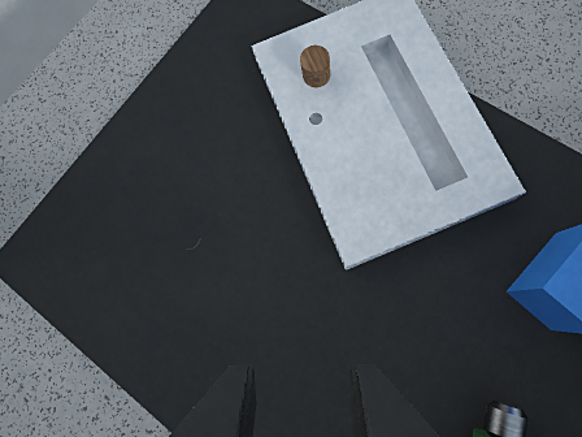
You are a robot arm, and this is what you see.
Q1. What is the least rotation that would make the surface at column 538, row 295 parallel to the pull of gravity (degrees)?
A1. Approximately 0°

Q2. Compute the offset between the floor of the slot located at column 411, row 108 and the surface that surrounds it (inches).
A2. Approximately 0.4 in

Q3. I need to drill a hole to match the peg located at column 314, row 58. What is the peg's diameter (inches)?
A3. Approximately 0.6 in

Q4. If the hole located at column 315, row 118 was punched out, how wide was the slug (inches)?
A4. Approximately 0.3 in

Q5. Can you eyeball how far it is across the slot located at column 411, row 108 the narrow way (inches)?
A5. Approximately 0.7 in

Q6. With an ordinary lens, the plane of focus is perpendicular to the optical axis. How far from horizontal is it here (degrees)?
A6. Approximately 13°

